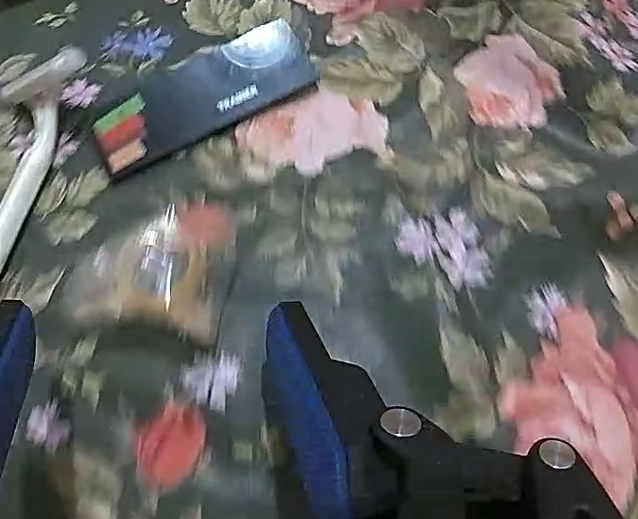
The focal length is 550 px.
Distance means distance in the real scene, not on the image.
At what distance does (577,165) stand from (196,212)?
11.9cm

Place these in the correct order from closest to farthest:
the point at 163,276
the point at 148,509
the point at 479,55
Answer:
the point at 148,509, the point at 163,276, the point at 479,55

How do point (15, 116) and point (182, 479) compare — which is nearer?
point (182, 479)

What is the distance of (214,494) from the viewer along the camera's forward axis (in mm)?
132

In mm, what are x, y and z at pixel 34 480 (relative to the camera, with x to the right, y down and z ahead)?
(-73, 64, 130)

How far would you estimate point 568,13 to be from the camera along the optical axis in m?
0.161

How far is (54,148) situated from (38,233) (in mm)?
31

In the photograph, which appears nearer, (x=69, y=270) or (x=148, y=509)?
(x=148, y=509)

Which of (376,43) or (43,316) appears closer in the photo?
(43,316)

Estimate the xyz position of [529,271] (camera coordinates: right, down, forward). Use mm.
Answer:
(61, 5, 151)

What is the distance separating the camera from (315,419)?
0.092 metres

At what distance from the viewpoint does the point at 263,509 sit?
0.131 m

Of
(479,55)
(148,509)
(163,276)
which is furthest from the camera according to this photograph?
(479,55)

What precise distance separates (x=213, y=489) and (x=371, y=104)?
12.2cm

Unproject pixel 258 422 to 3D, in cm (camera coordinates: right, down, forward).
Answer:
(-1.4, 4.2, 13.9)

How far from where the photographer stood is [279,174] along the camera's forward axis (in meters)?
0.162

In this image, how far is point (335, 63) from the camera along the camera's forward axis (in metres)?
0.179

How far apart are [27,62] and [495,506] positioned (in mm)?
205

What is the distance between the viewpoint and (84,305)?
0.148 meters

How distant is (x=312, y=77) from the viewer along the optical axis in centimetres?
17.0

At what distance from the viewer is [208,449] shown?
13.6 centimetres

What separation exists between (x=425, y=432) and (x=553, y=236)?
91 millimetres
